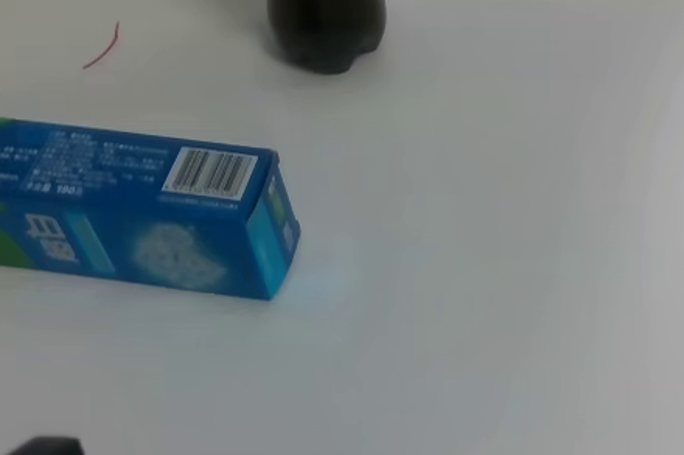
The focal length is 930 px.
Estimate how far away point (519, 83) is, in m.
0.502
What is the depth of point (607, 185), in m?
0.456
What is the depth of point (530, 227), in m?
0.444
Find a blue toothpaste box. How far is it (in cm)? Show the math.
Position in the image: (89, 207)
Edges: (95, 275), (113, 130)
Size in the image = √((113 - 95)² + (275 - 130)²) = 146 px
True size ≈ 6.8 cm
Distance from the camera = focal length · true size / size in the image = 930 · 6.8 / 146 = 43.3 cm
